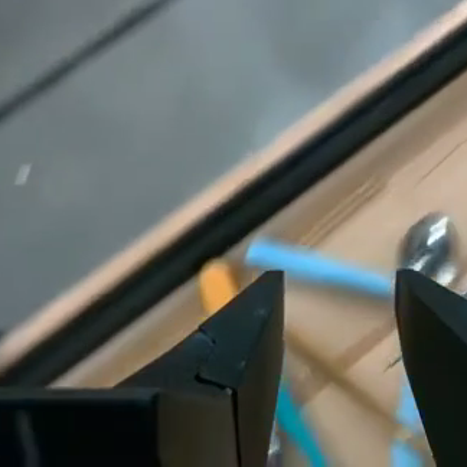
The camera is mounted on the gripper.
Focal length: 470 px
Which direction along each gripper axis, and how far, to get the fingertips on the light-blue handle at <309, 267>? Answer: 0.3 inches left, 2.4 inches down, 5.2 inches forward
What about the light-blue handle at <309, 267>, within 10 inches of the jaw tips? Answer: yes
